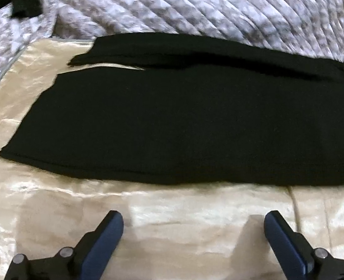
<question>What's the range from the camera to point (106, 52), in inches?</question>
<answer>11</answer>
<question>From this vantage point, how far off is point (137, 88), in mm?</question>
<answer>215</answer>
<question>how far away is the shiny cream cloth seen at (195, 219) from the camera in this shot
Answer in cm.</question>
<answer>11</answer>
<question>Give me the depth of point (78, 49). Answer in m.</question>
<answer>0.31</answer>
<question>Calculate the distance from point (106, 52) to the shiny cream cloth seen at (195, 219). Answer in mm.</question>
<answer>272</answer>
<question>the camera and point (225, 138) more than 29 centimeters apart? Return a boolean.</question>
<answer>false</answer>
